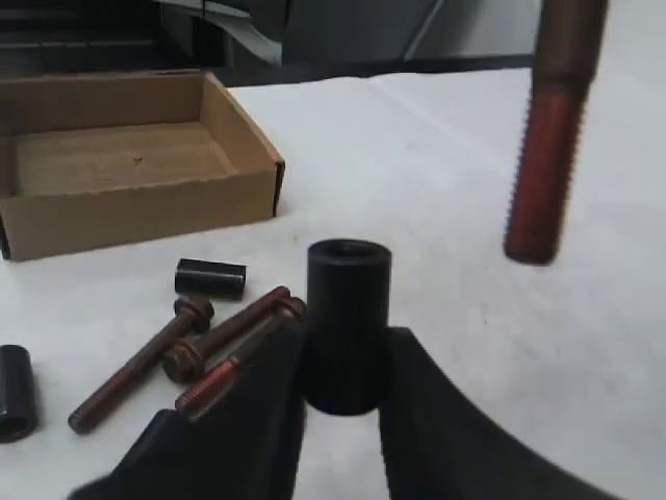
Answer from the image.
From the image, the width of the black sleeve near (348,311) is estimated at 0.016 meters.
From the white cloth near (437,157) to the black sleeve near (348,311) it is 0.361 meters.
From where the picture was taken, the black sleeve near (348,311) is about 0.102 meters away.
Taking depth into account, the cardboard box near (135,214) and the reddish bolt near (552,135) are 0.243 meters apart.
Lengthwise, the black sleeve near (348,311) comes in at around 0.037 meters.
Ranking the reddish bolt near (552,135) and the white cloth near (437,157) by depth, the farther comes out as the white cloth.
